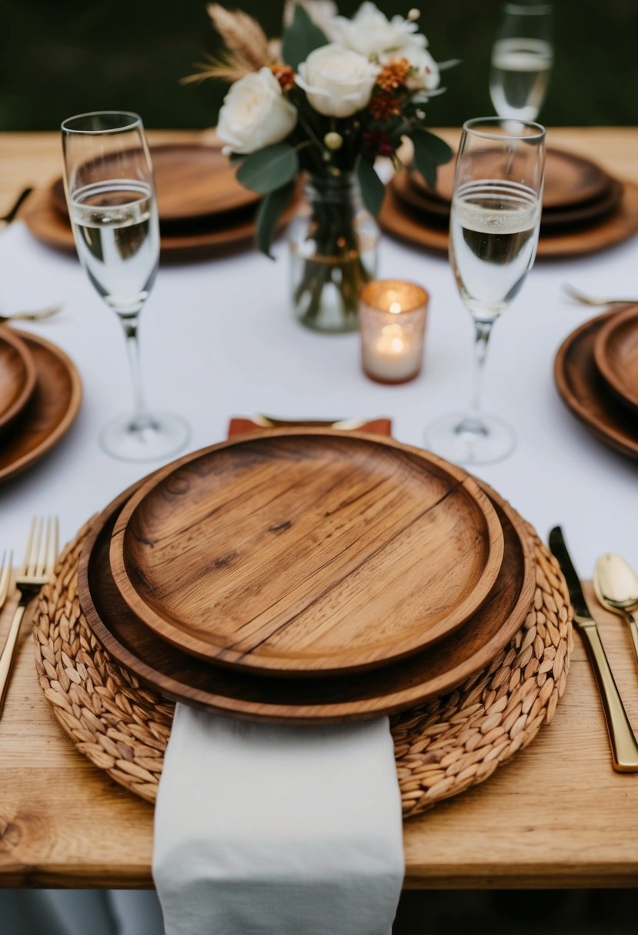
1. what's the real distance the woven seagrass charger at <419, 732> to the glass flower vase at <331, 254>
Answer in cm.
Somewhere around 52.2 cm.
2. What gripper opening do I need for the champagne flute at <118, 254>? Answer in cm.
That'd be about 5.6 cm.
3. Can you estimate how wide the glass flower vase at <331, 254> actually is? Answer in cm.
roughly 7.5 cm
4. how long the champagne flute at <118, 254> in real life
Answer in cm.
Estimated 25.4 cm.
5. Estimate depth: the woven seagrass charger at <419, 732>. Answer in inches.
Close to 28.2 in.
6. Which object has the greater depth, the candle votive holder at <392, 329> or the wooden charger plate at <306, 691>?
It would be the candle votive holder.
